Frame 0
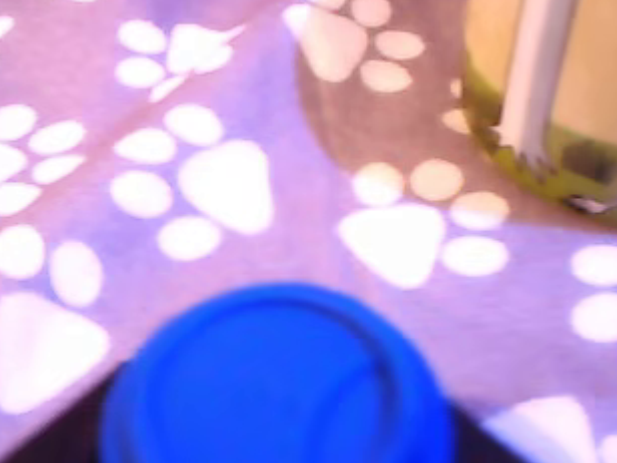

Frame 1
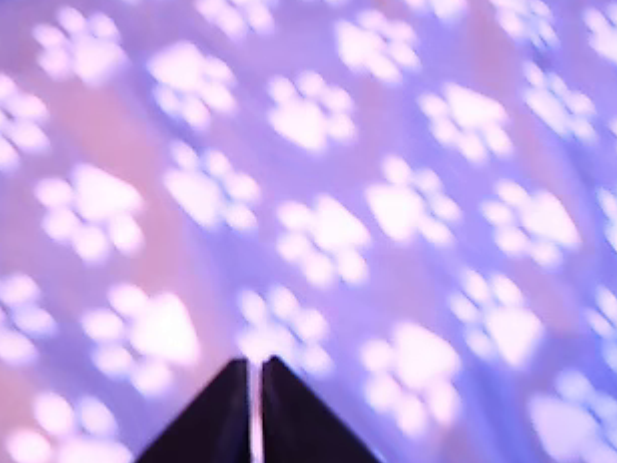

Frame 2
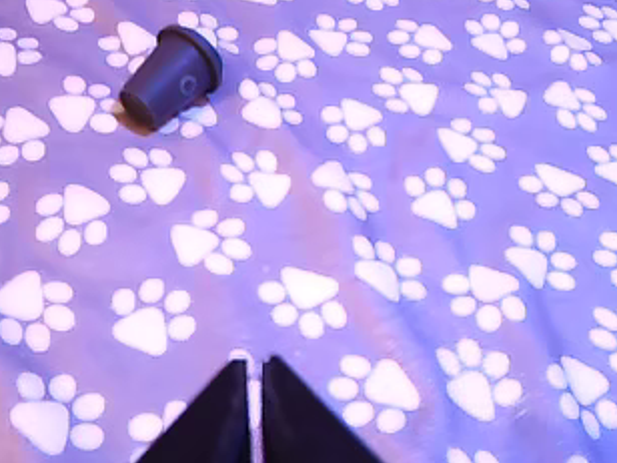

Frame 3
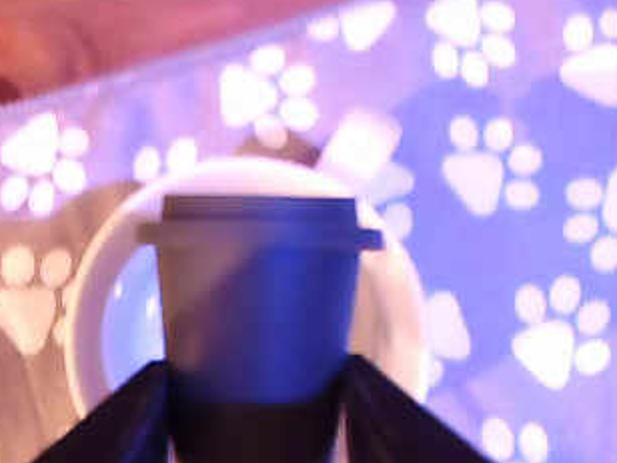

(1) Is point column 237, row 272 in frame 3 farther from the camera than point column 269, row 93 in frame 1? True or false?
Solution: false
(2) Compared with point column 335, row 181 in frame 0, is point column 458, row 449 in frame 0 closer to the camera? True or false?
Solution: true
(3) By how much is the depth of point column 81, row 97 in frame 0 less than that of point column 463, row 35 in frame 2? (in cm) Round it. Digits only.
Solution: 30
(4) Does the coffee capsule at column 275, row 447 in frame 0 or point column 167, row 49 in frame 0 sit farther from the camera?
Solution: point column 167, row 49 in frame 0
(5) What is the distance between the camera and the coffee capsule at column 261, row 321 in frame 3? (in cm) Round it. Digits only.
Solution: 12
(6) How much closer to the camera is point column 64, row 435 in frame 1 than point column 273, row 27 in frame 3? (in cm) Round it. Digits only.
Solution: 4
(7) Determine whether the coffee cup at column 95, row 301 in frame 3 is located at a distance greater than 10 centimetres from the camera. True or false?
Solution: true
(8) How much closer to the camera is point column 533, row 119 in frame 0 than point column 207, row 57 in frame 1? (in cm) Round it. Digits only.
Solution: 15
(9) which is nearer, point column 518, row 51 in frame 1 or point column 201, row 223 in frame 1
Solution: point column 201, row 223 in frame 1
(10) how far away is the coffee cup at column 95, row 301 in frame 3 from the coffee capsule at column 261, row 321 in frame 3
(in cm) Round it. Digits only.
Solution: 10
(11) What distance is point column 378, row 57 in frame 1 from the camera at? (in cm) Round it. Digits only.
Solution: 34
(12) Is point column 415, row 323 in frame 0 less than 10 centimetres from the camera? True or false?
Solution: false
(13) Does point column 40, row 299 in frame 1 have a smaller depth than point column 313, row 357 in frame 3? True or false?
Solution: false
